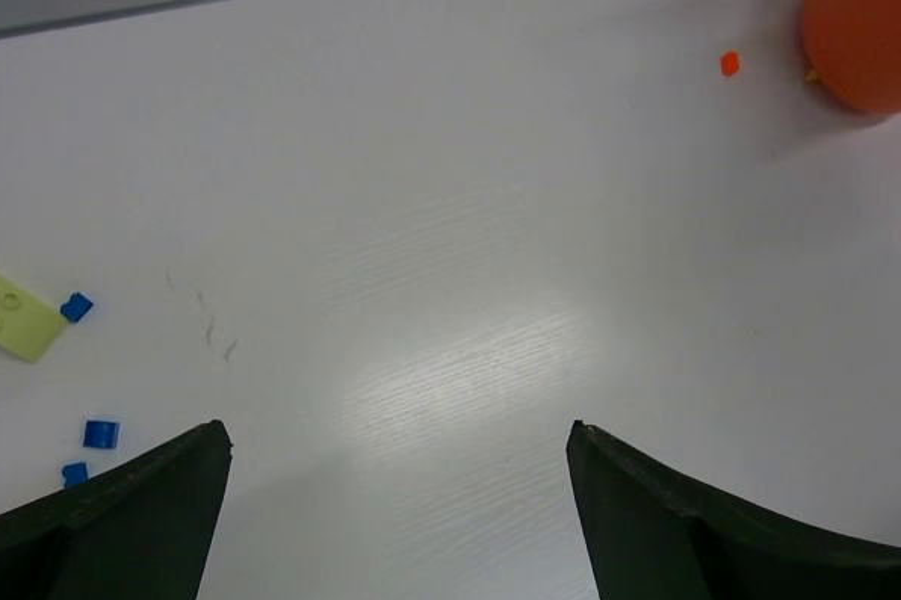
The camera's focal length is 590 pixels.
Question: The yellow-green lego, left or right of the fingertips, and how much, in inches? Use signs: + is right.
Answer: -8.9

Question: Moving forward 9 inches along where it's aimed, does the hand stay short of the yellow-green lego? True or false?
Answer: False.

